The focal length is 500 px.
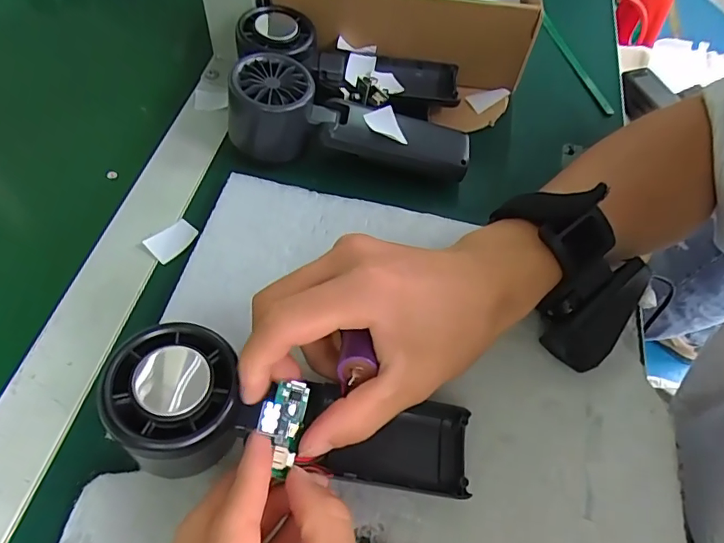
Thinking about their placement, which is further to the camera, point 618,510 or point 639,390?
point 639,390

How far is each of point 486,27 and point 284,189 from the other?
189 mm

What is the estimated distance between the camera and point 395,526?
0.768 feet

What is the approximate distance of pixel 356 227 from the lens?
31.8cm

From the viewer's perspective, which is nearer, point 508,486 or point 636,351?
point 508,486

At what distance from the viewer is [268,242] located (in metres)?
0.307

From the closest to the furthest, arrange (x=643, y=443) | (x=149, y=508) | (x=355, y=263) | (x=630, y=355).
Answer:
(x=355, y=263) → (x=149, y=508) → (x=643, y=443) → (x=630, y=355)

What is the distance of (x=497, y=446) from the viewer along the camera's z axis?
255 millimetres

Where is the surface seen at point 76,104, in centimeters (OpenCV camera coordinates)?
(-29.8, -17.4, 51.6)

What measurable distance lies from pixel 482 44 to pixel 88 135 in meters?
0.416

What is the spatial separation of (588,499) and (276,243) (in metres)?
0.219

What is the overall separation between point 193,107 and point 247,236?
0.438ft

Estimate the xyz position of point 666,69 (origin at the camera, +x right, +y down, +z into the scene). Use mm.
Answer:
(694, -461, 1130)

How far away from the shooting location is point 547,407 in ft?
0.871

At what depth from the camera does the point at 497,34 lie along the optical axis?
0.363 m

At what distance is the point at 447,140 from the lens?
348mm

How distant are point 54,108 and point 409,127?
1.336 feet

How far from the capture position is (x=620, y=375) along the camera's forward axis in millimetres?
278

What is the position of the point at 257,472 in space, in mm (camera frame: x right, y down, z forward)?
(-39, 75, 185)

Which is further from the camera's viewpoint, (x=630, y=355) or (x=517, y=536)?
(x=630, y=355)

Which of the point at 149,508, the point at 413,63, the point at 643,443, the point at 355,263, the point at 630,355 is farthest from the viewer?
the point at 413,63

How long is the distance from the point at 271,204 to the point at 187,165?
0.249 ft

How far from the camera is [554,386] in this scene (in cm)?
27.1
